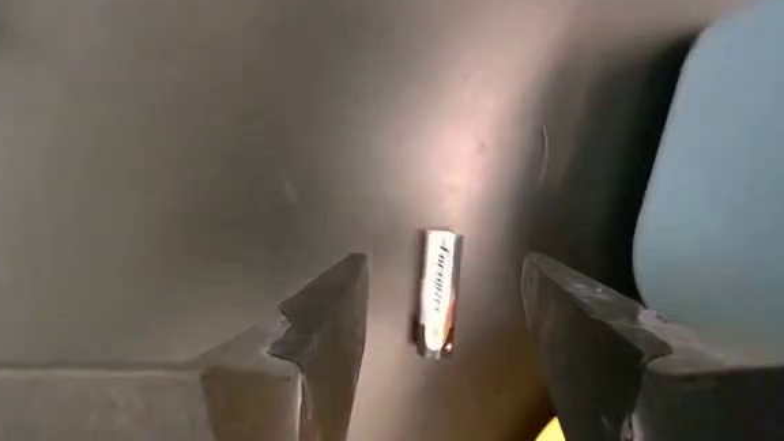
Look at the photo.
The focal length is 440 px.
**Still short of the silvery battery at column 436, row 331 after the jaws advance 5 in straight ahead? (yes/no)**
No

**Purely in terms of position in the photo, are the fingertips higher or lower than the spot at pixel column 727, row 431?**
Higher

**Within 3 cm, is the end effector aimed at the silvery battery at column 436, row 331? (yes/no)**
No

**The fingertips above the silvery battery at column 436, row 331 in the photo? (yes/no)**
Yes

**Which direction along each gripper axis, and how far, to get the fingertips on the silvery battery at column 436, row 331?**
Right: 0.2 in, down: 2.3 in, forward: 2.1 in

